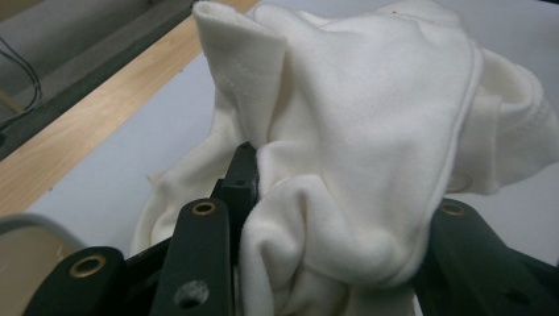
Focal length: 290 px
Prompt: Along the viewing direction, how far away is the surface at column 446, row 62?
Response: 6.9 cm from the camera.

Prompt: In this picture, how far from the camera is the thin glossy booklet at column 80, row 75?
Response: I can't tell, because I don't see any thin glossy booklet.

